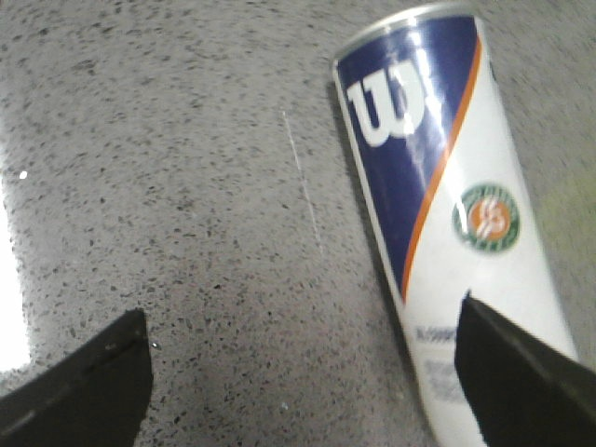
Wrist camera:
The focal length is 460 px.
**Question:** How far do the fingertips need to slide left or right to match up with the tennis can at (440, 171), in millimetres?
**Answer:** right: 56

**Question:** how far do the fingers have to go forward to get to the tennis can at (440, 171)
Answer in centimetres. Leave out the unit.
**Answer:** 8.5

